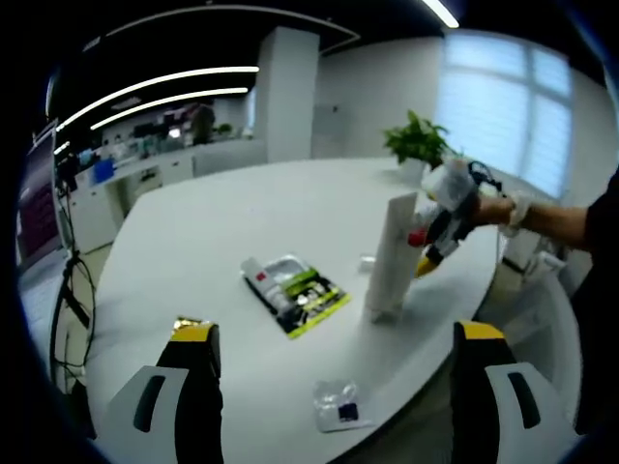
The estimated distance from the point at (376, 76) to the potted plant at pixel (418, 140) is 2.14m.
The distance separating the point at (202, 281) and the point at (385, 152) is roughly 2.73m.
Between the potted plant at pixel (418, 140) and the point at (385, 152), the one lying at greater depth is the point at (385, 152).
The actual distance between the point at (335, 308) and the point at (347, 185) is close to 0.63m.
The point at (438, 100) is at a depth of 1.72m.
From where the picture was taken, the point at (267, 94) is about 2.09m away.
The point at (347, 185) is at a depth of 0.83m.
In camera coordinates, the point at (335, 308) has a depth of 0.29m.
